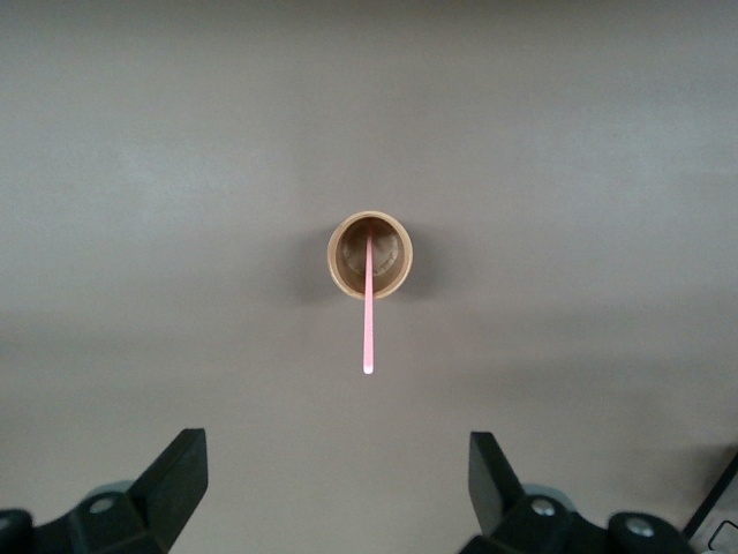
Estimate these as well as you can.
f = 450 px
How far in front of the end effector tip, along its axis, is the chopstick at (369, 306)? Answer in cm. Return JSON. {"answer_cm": 24.7}
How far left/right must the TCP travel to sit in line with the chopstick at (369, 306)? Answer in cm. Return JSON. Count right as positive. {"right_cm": 1.1}
